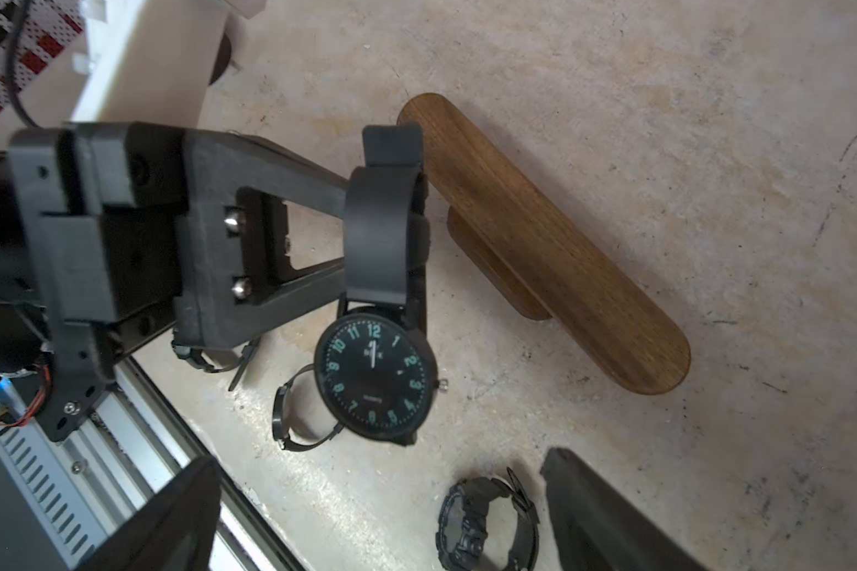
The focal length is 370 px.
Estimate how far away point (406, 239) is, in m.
0.104
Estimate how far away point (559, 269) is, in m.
0.248
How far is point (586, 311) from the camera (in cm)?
24.1
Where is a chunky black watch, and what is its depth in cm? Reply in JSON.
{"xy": [464, 511], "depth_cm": 25.6}
